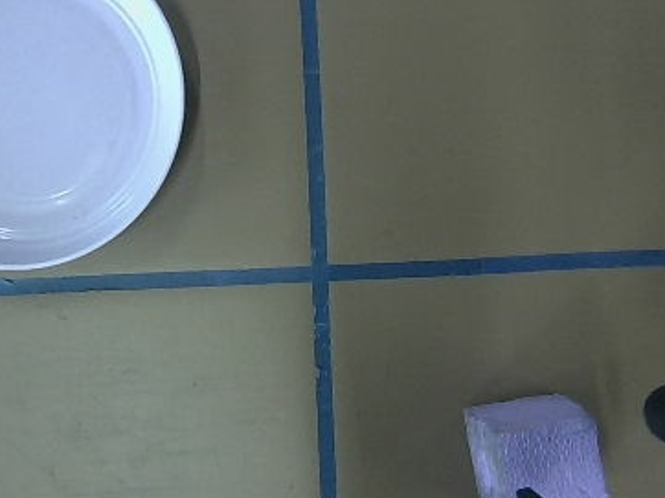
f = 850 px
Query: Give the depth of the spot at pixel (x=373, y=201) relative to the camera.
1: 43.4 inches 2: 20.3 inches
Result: 2
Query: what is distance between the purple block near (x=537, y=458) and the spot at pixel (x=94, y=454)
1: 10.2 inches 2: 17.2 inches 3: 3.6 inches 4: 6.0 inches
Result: 1
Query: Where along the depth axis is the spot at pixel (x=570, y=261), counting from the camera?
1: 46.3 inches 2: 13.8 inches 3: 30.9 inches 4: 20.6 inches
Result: 4
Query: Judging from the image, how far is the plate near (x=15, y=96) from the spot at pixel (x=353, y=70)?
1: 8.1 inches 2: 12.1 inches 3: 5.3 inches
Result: 1
